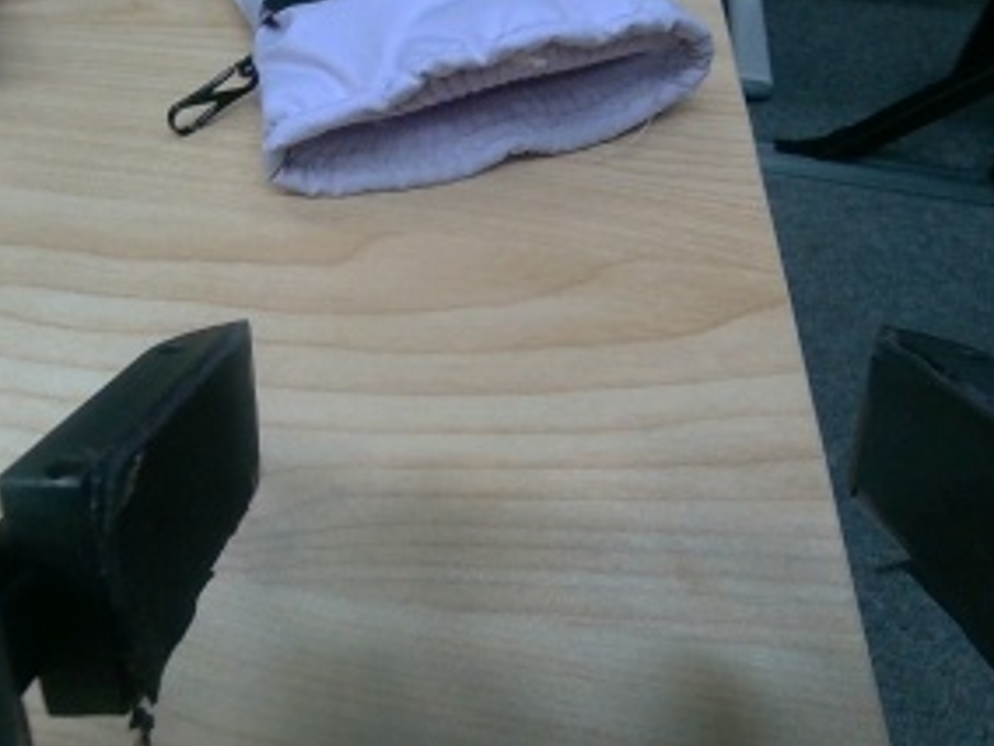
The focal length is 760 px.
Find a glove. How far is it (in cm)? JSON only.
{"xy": [460, 43], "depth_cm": 17.7}
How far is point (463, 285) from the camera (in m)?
0.167
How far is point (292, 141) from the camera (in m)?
0.172
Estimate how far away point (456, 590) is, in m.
0.121
